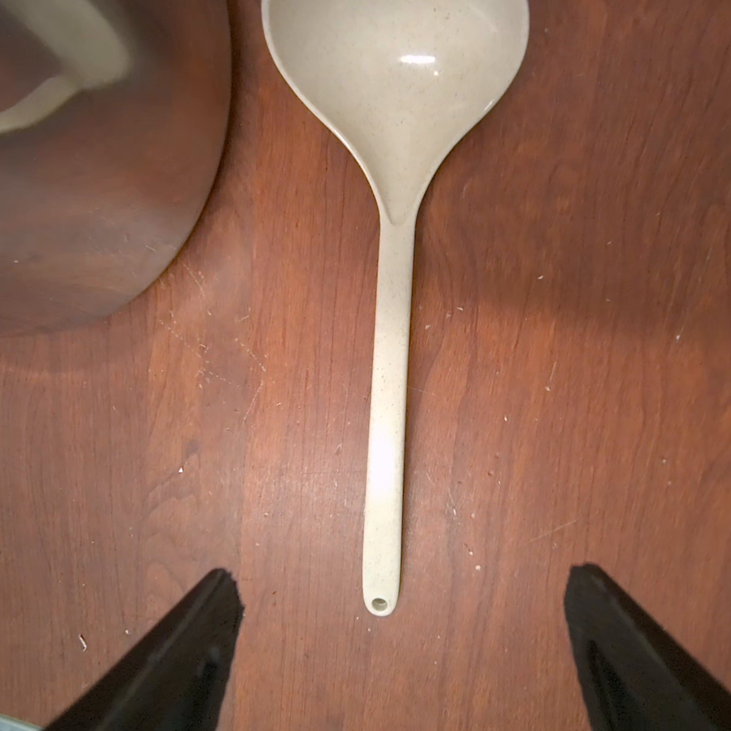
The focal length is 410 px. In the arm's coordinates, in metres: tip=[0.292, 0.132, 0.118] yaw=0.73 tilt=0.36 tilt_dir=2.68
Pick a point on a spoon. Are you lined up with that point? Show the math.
Spoon: pixel (399, 69)
Where the gripper would land: (440, 438)
Offset right in the picture ~ -0.019 m
Offset up in the picture ~ 0.155 m
Picture right, in the arm's axes = (cos(yaw), sin(yaw)) = (cos(0.73), sin(0.73)) = (0.745, 0.667)
Picture up, in the arm's axes = (-sin(yaw), cos(yaw)) = (-0.667, 0.745)
Move = offset right * picture right + offset up * picture up = -0.019 * (0.745, 0.667) + 0.155 * (-0.667, 0.745) = (-0.118, 0.103) m
Target = tip + move = (0.292, 0.132) + (-0.118, 0.103) = (0.174, 0.235) m
Distance to move = sqrt((-0.118)**2 + 0.103**2) = 0.157 m
Lined up (within 0.02 m)? 0.157 >= 0.02, so no
